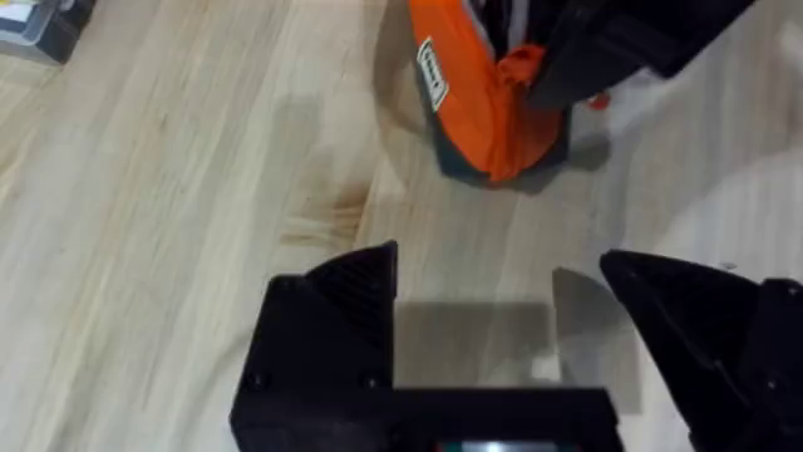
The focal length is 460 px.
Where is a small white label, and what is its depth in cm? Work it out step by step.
Pixel: (428, 58)
Endpoints: (422, 42), (442, 102)
Size in the image = √((442 - 422)² + (102 - 42)²) = 63 px
Real size ≈ 3.6 cm
Distance = focal length × real size / size in the image = 460 × 3.6 / 63 = 26.3 cm
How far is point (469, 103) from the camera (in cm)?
23.7
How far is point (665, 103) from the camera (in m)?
0.300
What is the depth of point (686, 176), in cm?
28.8
